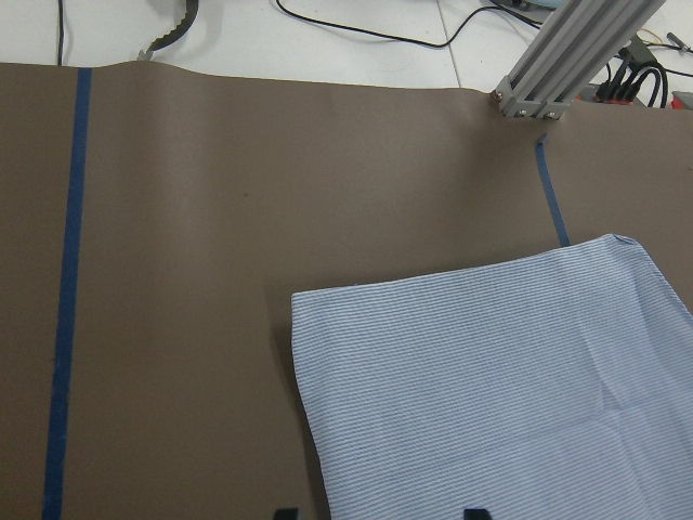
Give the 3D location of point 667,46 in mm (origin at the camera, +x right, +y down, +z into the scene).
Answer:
(500, -338, 780)

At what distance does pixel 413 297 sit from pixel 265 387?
13.0 cm

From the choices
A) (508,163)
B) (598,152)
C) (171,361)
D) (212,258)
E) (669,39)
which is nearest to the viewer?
(171,361)

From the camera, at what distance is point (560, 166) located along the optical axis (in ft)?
1.587

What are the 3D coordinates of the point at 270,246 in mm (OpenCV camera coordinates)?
(-58, -12, 379)

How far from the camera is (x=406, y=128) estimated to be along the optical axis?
456mm

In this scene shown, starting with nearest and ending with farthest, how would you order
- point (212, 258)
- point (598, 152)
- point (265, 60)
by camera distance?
point (212, 258), point (598, 152), point (265, 60)

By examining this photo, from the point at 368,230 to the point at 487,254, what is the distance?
0.105 meters

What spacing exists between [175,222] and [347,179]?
14.1 cm

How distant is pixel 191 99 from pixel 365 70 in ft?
0.888

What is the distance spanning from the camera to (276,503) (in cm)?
31.1

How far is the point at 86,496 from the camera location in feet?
0.948

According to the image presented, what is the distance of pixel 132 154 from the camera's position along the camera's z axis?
1.248ft

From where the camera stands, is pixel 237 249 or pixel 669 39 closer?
pixel 237 249

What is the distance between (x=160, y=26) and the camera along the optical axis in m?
0.561

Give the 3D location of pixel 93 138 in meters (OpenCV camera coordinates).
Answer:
(-0.190, -0.094, 0.378)

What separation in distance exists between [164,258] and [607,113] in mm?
467

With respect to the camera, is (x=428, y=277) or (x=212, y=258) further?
(x=428, y=277)

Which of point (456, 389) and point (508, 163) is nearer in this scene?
point (456, 389)

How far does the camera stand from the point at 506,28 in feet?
2.325

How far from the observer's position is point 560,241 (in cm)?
44.9

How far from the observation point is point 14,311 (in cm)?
31.8

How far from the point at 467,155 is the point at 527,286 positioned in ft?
0.434
